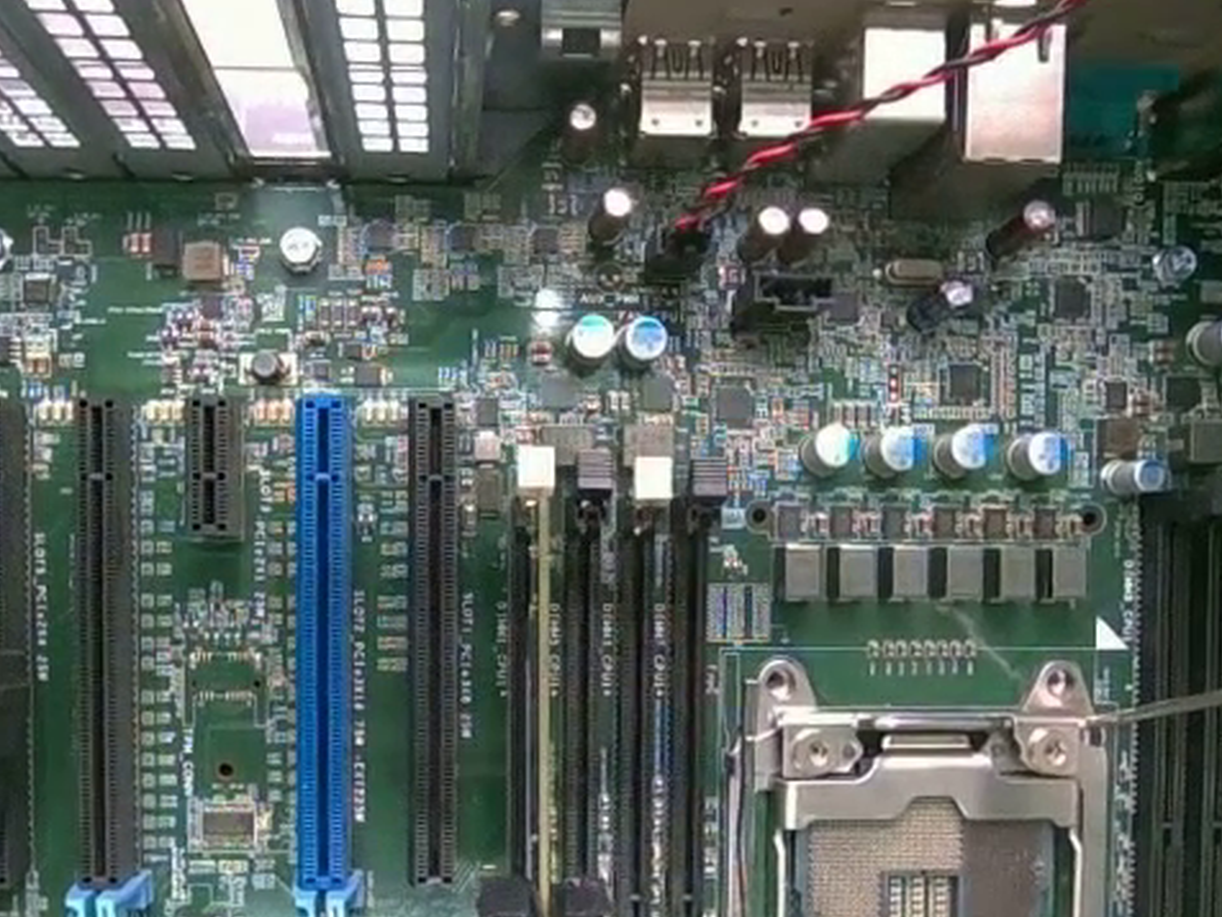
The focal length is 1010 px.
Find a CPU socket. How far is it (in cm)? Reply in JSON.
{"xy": [917, 905], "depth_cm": 19.9}
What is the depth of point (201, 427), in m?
0.18
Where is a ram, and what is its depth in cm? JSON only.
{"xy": [545, 712], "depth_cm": 18.4}
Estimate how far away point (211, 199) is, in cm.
19.2
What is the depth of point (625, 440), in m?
0.19
